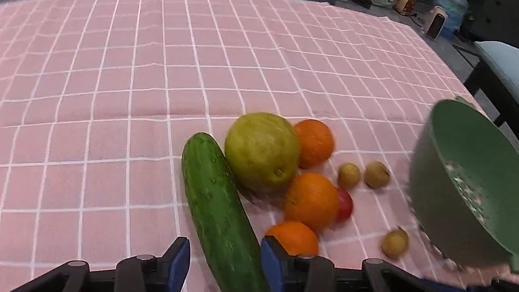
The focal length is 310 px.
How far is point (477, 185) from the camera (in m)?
0.30
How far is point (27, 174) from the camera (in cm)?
23.3
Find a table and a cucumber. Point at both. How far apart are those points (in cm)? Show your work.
Table: at (56, 78), depth ≈ 31.2 cm
Cucumber: at (224, 224), depth ≈ 19.9 cm
Difference across the image ≈ 23.9 cm
Depth difference = 31.2 − 19.9 = 11.3 cm
Total distance = √(difference across the image² + depth difference²) = √(23.9² + 11.3²) = 26.4 cm
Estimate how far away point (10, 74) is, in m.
0.31
